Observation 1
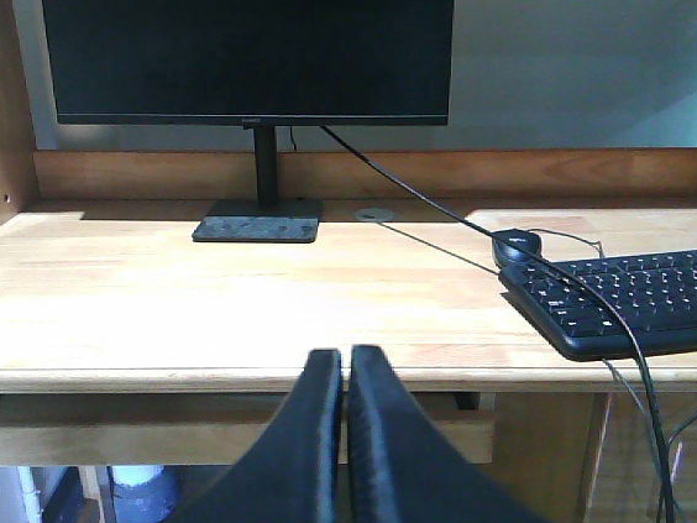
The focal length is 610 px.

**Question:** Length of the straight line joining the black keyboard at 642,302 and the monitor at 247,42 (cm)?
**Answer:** about 57 cm

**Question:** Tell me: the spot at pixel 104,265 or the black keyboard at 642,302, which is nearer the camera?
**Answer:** the black keyboard at 642,302

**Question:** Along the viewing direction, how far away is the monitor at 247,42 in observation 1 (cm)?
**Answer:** about 81 cm

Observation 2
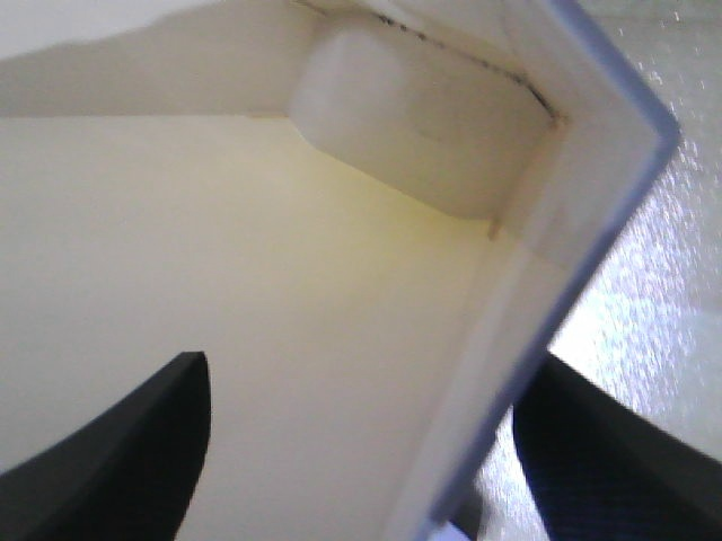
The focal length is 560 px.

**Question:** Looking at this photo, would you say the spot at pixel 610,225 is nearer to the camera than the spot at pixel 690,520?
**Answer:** no

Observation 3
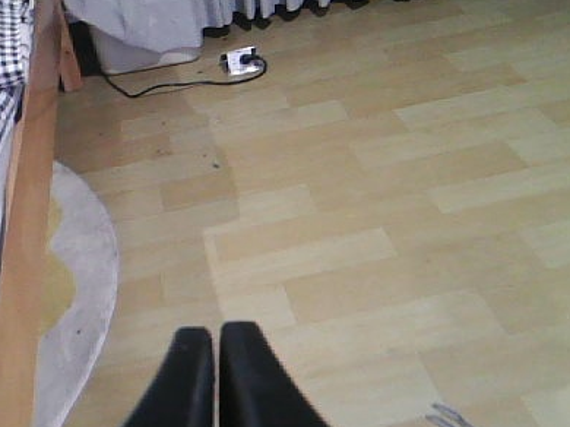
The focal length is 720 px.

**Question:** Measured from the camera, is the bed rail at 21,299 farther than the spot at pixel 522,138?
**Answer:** no

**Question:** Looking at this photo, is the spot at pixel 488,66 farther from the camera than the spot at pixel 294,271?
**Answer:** yes

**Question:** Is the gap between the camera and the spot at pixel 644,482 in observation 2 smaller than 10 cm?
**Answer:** yes

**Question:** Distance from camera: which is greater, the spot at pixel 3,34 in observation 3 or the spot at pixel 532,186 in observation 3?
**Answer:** the spot at pixel 532,186 in observation 3

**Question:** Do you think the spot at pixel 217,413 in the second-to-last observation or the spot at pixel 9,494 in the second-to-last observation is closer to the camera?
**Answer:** the spot at pixel 9,494 in the second-to-last observation

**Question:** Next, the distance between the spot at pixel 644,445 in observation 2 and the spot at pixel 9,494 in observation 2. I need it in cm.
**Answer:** about 8 cm

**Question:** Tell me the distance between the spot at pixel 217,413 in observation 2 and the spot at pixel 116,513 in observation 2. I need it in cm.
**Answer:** about 20 cm

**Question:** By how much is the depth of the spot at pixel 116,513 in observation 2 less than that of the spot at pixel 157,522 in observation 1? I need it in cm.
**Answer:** 128 cm

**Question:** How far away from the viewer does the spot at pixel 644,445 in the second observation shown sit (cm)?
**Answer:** about 8 cm

